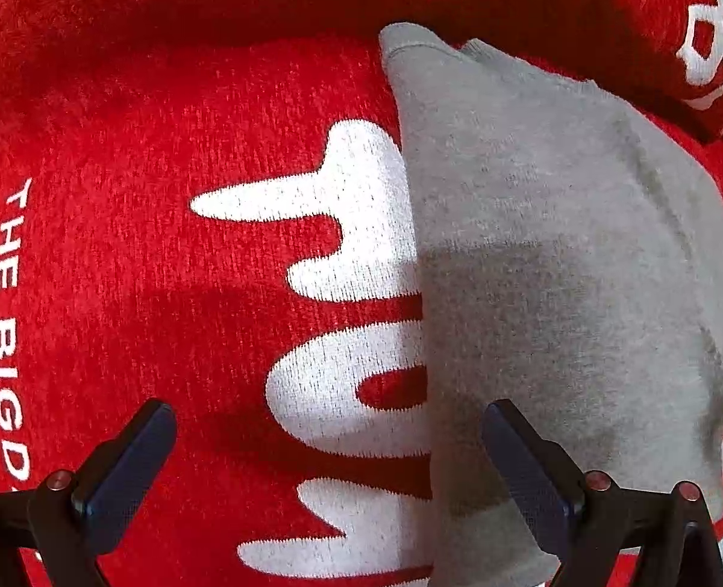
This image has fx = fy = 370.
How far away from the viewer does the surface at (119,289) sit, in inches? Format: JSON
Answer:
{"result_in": 6.2}
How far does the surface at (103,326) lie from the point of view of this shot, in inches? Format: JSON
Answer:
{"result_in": 6.0}
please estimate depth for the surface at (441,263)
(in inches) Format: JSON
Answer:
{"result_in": 5.1}
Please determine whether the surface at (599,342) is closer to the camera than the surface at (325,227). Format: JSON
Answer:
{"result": true}
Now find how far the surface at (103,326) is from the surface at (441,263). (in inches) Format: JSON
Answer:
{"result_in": 6.3}
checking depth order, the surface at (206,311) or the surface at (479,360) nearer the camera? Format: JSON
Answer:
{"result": "surface at (479,360)"}
